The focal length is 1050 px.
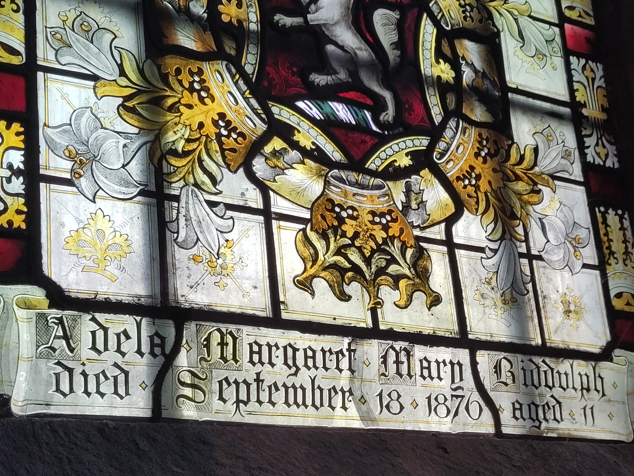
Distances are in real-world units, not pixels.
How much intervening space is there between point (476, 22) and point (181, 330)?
145 cm

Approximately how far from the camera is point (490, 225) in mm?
2901

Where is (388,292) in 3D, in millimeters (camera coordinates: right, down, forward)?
(179, 138, 2636)

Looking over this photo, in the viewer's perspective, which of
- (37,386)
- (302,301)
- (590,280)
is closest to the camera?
(37,386)

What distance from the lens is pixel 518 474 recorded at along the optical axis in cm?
250

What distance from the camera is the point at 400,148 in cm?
286

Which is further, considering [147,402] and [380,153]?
[380,153]

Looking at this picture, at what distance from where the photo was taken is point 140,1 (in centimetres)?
260

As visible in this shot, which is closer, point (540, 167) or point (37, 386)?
point (37, 386)

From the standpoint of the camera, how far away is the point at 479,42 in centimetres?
315

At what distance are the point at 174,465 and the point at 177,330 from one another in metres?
0.33

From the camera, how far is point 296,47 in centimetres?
281

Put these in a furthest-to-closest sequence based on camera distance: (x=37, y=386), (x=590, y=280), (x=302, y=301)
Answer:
(x=590, y=280)
(x=302, y=301)
(x=37, y=386)

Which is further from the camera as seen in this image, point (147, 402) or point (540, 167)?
point (540, 167)

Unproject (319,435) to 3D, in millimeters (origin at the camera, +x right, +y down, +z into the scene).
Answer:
(6, 430, 2297)

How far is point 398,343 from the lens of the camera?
258 cm

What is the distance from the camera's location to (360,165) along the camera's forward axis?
9.07ft

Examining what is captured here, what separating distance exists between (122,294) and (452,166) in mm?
1064

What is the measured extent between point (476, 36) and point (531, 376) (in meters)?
1.06

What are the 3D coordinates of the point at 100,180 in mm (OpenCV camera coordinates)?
(-478, -127, 2359)

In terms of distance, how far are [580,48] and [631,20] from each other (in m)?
0.20

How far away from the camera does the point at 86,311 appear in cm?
222

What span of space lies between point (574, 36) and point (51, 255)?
6.42 ft
